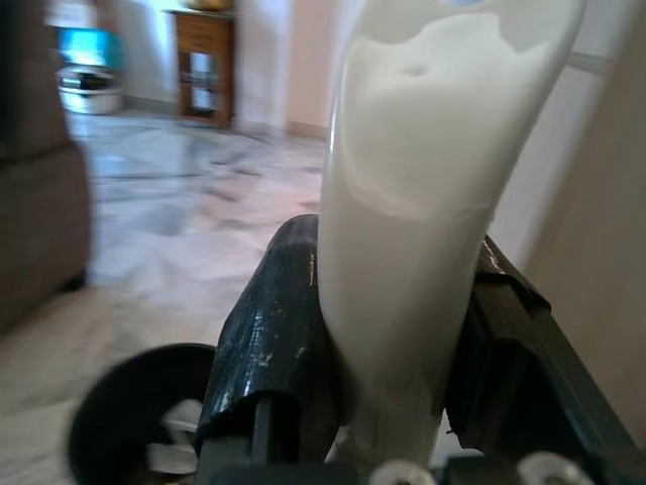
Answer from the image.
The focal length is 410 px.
What's the depth of the point at (565, 260) in this frame, in centimetres? Round it.
=> 80
What's the camera's distance to the point at (321, 325), in centimetres? Round it.
=> 6
Tell me the distance from the viewpoint to the point at (589, 220). Measure in centimetres. Round it.
=> 78
How far away does the point at (598, 432) sit from the point where this was shot, in centimetres? Round it.
=> 7
I need to know which is nearer the camera, the point at (226, 464) or the point at (23, 38).
=> point at (226, 464)
Roughly how far is the point at (528, 459) from the point at (23, 38) in the actual scene, in centimetres? Round it.
=> 107
Using depth, how far is the point at (598, 432) from the point at (226, 464), in centimetres? Round it.
=> 7
